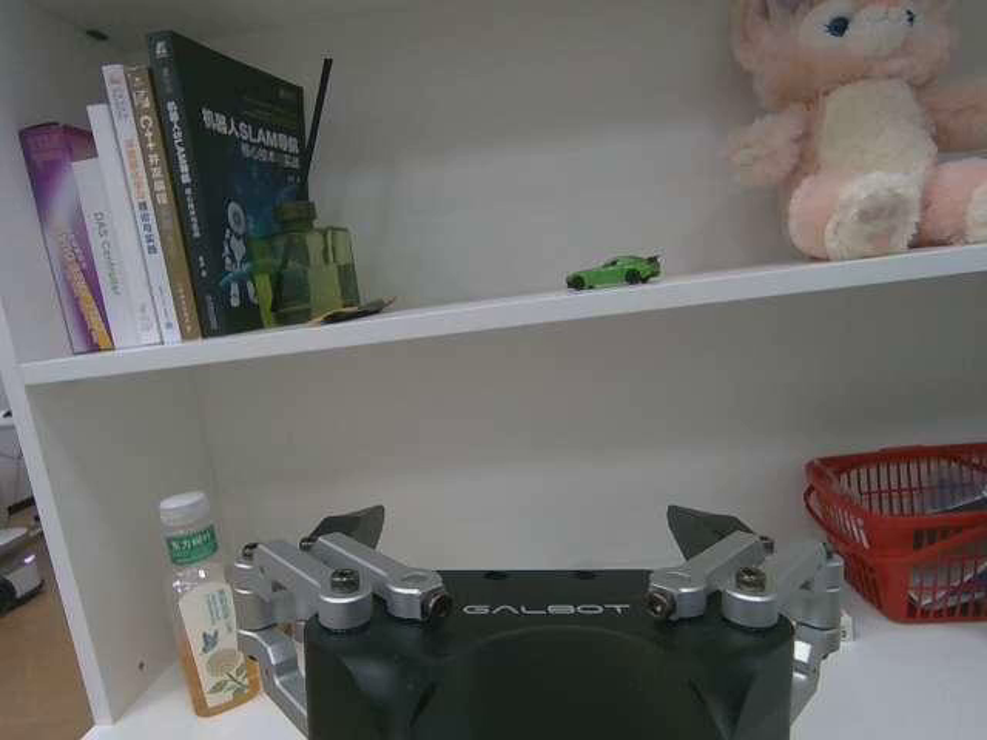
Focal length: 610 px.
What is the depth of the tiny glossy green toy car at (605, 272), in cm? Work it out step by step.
Real size ≈ 8.0 cm
Edge pixels: (567, 277), (660, 266)
Size in pixels = √((660 − 567)² + (277 − 266)²) = 94 px
Distance from the camera = focal length × real size / size in pixels = 610 × 8.0 / 94 = 51.9 cm
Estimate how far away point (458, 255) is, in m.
0.698
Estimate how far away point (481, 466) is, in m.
0.740
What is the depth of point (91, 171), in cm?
53.3
